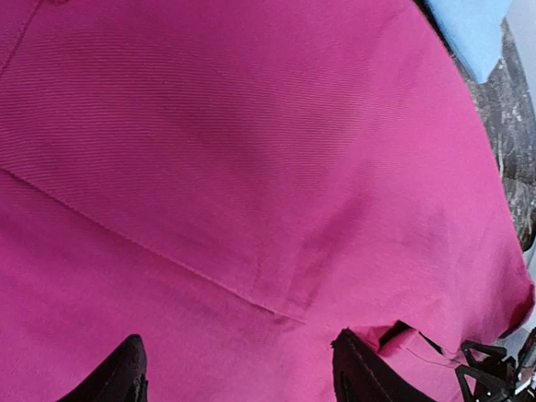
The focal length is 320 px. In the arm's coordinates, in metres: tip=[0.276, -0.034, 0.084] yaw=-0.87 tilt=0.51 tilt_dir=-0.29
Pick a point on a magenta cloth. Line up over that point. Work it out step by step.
Magenta cloth: pixel (227, 161)
Where the gripper would land: (186, 276)
Offset right in the image ≈ 0.022 m
Offset up in the image ≈ 0.054 m
Image right, in the arm's axes = (cos(yaw), sin(yaw)) = (cos(-0.87), sin(-0.87)) = (0.645, -0.764)
Image up, in the arm's axes = (-sin(yaw), cos(yaw)) = (0.764, 0.645)
Move = offset right × image right + offset up × image up = 0.022 × (0.645, -0.764) + 0.054 × (0.764, 0.645) = (0.055, 0.018) m
New position = tip + move = (0.276, -0.034) + (0.055, 0.018) = (0.331, -0.016) m
Length of the move = √(0.055² + 0.018²) = 0.058 m
Lined up to begin with (within 0.02 m)? 0.058 ≥ 0.02, so no
